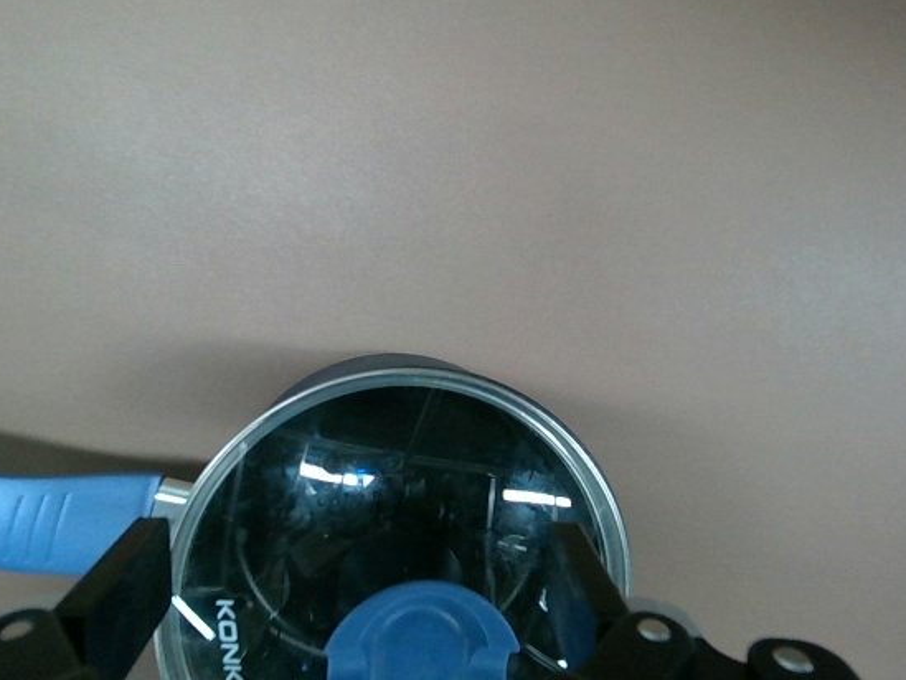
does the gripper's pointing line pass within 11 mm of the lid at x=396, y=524 No.
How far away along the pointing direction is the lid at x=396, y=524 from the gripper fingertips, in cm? 4.7
